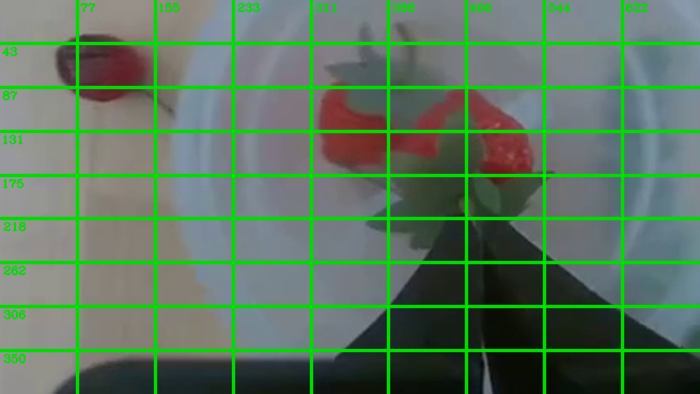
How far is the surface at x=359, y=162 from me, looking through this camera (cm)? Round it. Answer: 17cm
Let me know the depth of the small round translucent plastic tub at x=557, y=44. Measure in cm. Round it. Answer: 17cm
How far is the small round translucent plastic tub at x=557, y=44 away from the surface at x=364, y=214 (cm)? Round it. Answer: 8cm
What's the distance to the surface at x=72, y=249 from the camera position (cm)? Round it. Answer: 20cm
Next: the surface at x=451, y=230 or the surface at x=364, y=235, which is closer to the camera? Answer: The surface at x=451, y=230
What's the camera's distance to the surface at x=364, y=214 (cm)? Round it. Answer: 19cm
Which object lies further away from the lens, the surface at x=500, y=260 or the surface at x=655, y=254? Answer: The surface at x=655, y=254
